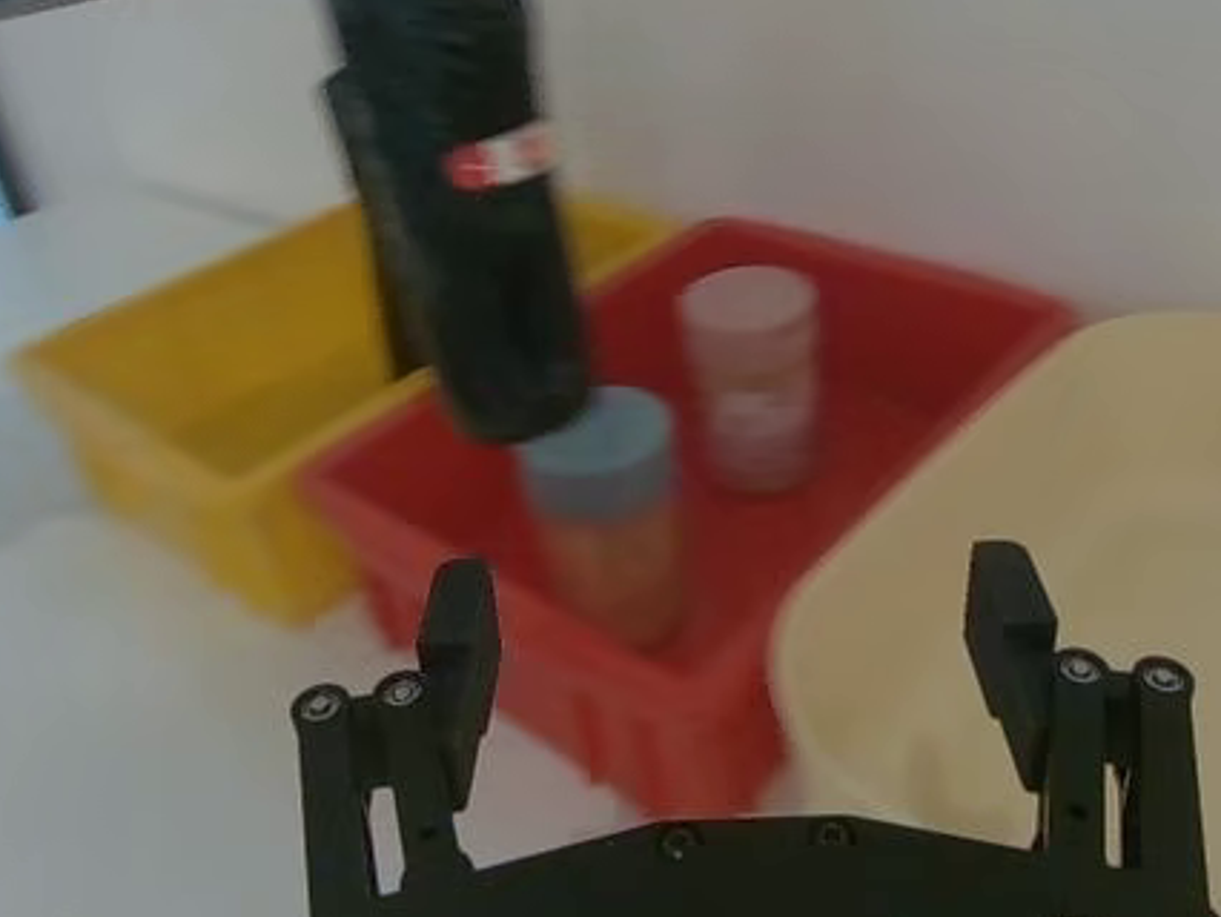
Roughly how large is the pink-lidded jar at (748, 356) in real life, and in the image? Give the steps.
Physical size ≈ 8.9 cm
Opposite edges: (748, 267), (748, 491)
Size in the image = 491 - 267 = 224 px
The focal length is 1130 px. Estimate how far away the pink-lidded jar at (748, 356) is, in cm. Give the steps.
Distance from the camera = focal length × physical size / size in the image = 1130 × 8.9 / 224 = 44.9 cm
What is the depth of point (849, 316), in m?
0.495
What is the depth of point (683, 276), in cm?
50.8
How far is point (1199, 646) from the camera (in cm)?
37.2
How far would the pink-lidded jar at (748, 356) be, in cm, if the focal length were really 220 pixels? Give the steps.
Distance from the camera = focal length × physical size / size in the image = 220 × 8.9 / 224 = 8.7 cm
